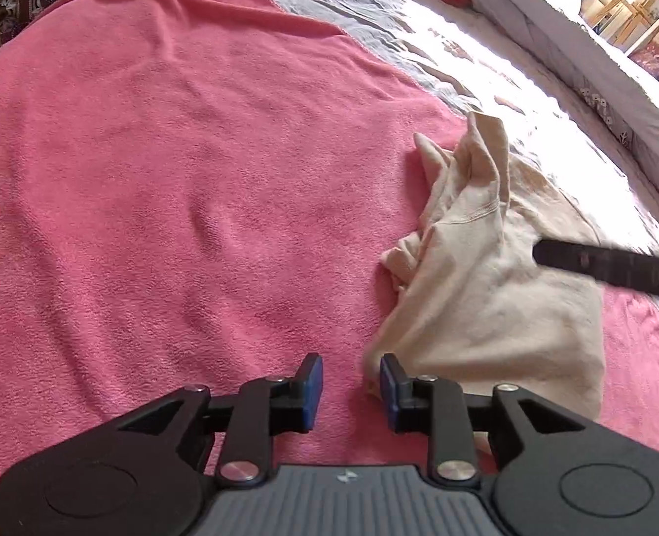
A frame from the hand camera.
1. Tell me the distance from the camera to the cream garment at [487, 271]. I need it in inches. Roughly is fine. Return JSON.
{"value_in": 8}
2. the depth at the spot at [393, 159] (inches)? Roughly is fine. Return JSON.
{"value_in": 10}
3. Say the depth of the spot at [289, 405]. I need it in inches. Roughly is fine. Return JSON.
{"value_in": 4}
4. how much further back is the spot at [443, 96] compared to the spot at [54, 256]
I need it in inches. Roughly is fine. Return JSON.
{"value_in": 9}
5. How far is the pink towel at [151, 177] away from the cream garment at [487, 271] (inches)? Roughly is fine. Return JSON.
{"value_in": 8}
6. Given the spot at [157, 217] and the spot at [445, 209], return the one farther from the camera. Return JSON.
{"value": "spot at [445, 209]"}
7. the pink towel at [151, 177] further than 10 inches from cam
Return JSON.
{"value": false}
